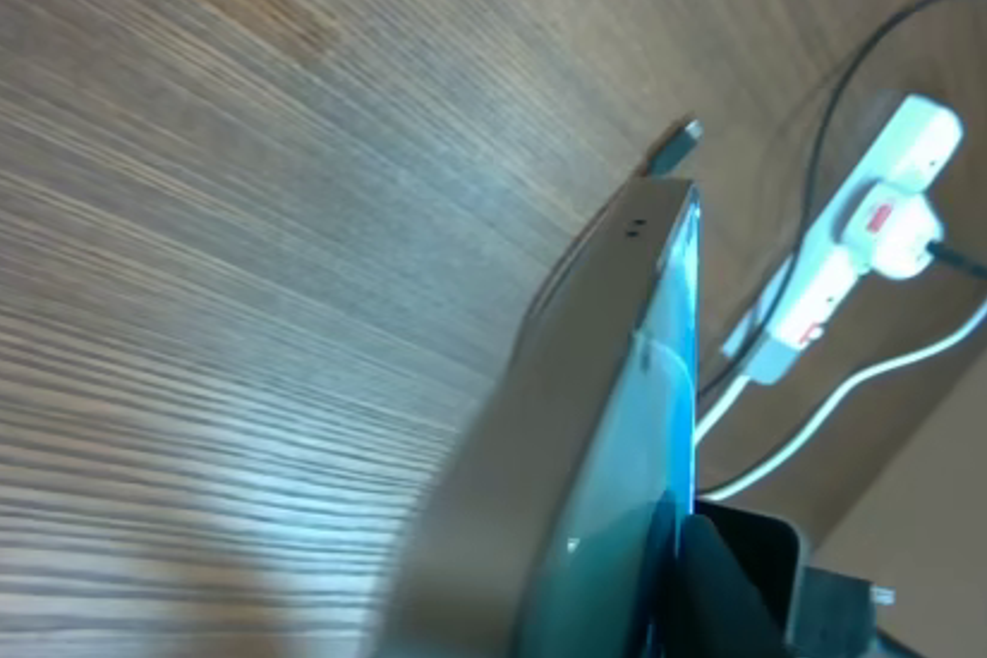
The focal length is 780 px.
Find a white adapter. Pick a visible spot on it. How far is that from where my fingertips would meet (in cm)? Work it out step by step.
Where the fingertips would meet: pixel (564, 566), depth ~ 9.5 cm
White adapter: pixel (866, 238), depth ~ 45.8 cm
Forward = object depth - fingertip depth = 45.8 - 9.5 = 36.3 cm
Right of the fingertips ~ 17.4 cm
Down from the fingertips ~ -6.5 cm
Total distance = sqrt(forward**2 + right**2 + down**2) = sqrt(36.3**2 + 17.4**2 + (-6.5)**2) = 40.8 cm
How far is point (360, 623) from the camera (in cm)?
44.5
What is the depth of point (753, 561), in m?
0.193
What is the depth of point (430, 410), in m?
0.383
